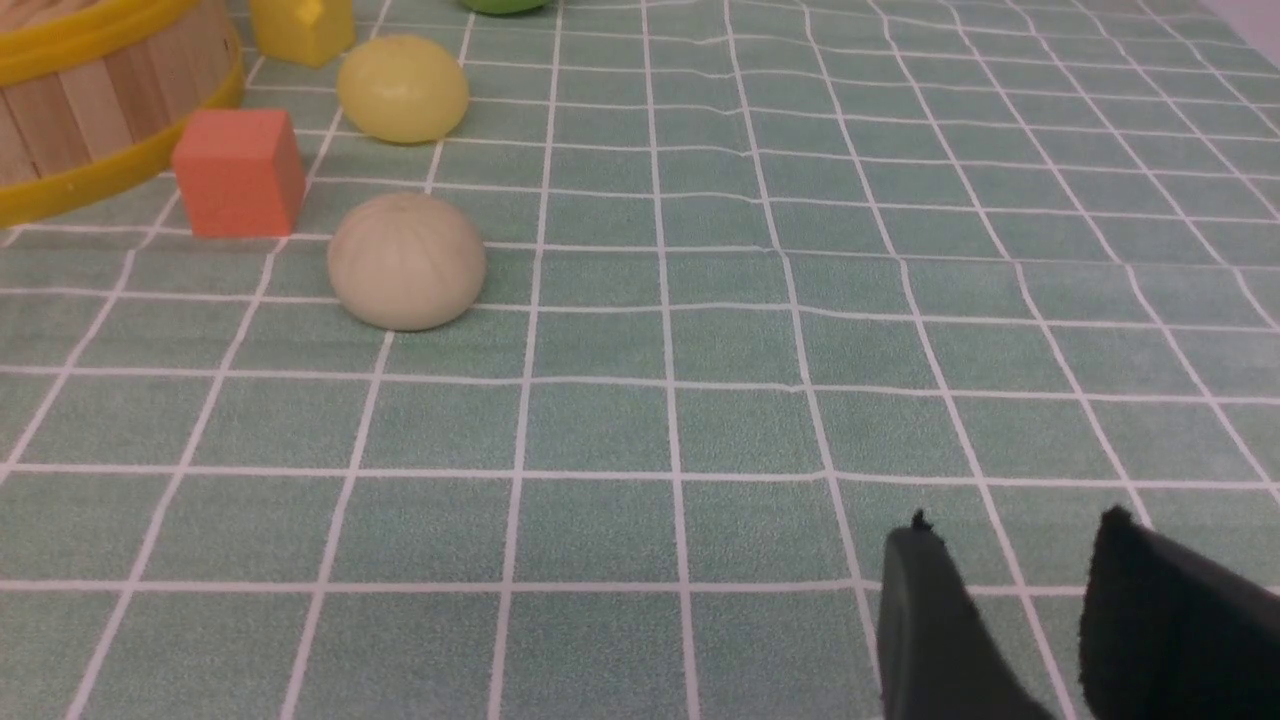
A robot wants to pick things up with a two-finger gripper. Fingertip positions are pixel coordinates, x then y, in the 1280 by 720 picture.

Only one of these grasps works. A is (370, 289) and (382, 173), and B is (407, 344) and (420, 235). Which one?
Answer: B

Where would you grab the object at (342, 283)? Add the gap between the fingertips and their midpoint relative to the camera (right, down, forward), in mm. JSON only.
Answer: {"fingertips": [[322, 311], [497, 262]], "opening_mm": 64, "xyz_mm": [-87, -32, 322]}

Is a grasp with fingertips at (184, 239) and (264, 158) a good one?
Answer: Yes

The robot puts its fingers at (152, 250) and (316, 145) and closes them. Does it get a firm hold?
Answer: Yes

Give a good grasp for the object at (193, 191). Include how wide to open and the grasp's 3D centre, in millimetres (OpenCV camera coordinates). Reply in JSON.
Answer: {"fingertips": [[175, 196], [326, 197]], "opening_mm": 57, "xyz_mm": [-160, -71, 358]}

